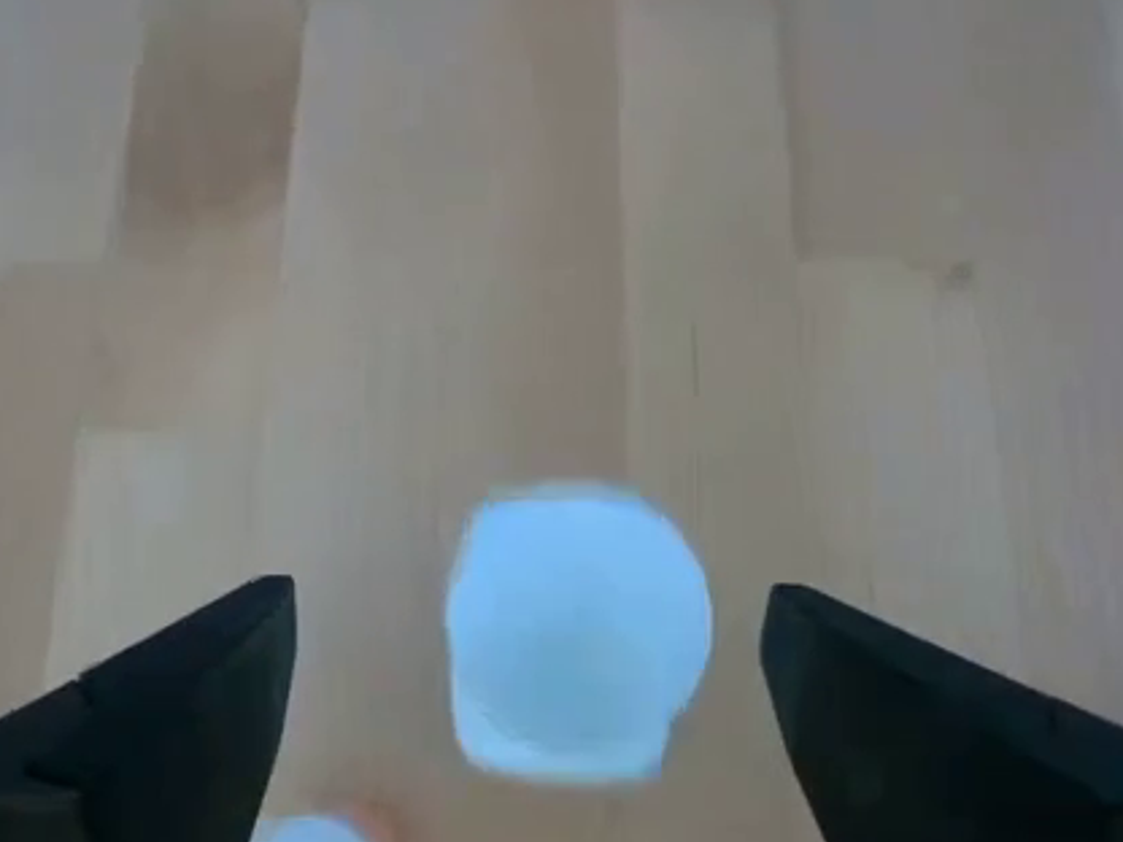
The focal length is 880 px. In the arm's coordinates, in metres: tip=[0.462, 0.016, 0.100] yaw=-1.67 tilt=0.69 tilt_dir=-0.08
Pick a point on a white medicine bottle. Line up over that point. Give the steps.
White medicine bottle: at (576, 635)
Where the gripper would land: (526, 645)
Offset right in the image ~ 0.007 m
Offset up in the image ~ 0.002 m
Image right, in the arm's axes = (cos(yaw), sin(yaw)) = (cos(-1.67), sin(-1.67)) = (-0.099, -0.995)
Image up, in the arm's axes = (-sin(yaw), cos(yaw)) = (0.995, -0.099)
Move = offset right * image right + offset up * image up = 0.007 * (-0.099, -0.995) + 0.002 * (0.995, -0.099) = (0.001, -0.007) m
Target = tip + move = (0.462, 0.016) + (0.001, -0.007) = (0.463, 0.009) m
Length of the move = sqrt(0.001**2 + (-0.007)**2) = 0.007 m
Lined up already (within 0.02 m)? 0.007 < 0.02, so yes
